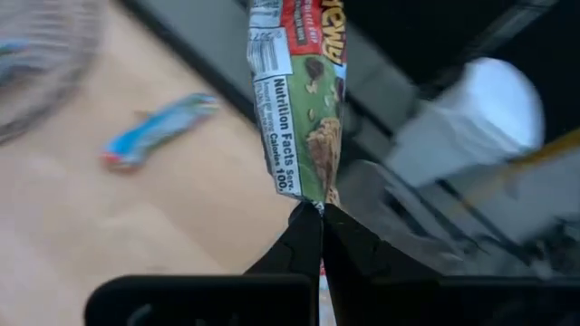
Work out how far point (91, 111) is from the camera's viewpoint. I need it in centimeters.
31.3 centimeters

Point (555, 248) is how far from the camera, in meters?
1.260 meters

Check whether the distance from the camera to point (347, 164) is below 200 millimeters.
No

